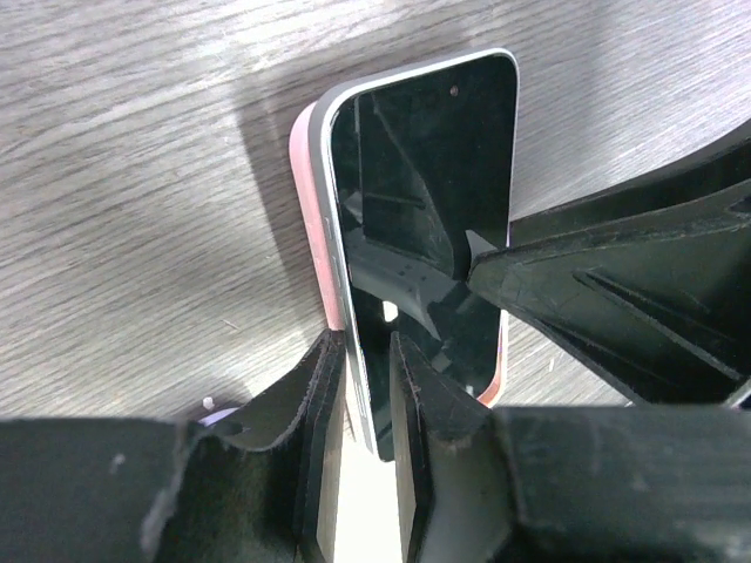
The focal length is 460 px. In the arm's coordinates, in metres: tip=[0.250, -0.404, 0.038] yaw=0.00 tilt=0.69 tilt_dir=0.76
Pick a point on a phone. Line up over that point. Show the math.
Phone: at (403, 161)
Going straight down, the gripper lands at: (366, 340)
Error right in the picture ~ 0.011 m
Error up in the picture ~ 0.056 m
Picture right, in the arm's axes = (cos(yaw), sin(yaw)) = (cos(0.00), sin(0.00)) = (1.000, 0.000)
Picture up, in the arm's axes = (-sin(yaw), cos(yaw)) = (0.000, 1.000)
Move = error right * picture right + error up * picture up = 0.011 * (1.000, 0.000) + 0.056 * (0.000, 1.000) = (0.011, 0.056) m
Goal = tip + move = (0.250, -0.404) + (0.011, 0.056) = (0.261, -0.348) m
Distance to move = sqrt(0.011**2 + 0.056**2) = 0.057 m
Already lined up (within 0.02 m)? 0.057 >= 0.02, so no
